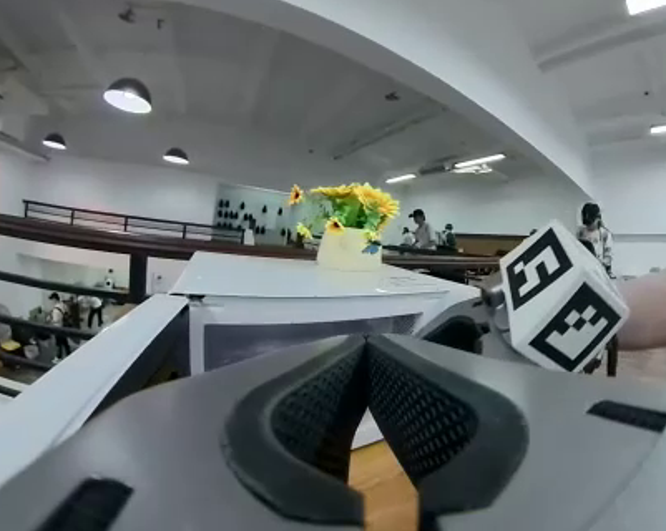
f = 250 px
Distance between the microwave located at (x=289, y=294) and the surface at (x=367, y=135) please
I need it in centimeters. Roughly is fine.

~505 centimeters

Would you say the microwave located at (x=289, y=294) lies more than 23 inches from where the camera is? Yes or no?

no

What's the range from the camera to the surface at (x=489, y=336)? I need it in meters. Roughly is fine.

It's 0.18 meters away.

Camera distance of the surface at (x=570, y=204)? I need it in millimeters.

It's about 3298 millimeters away.

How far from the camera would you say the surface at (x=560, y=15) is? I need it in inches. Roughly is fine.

43 inches, roughly.

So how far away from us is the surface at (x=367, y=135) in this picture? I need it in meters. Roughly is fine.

That's 4.53 meters.

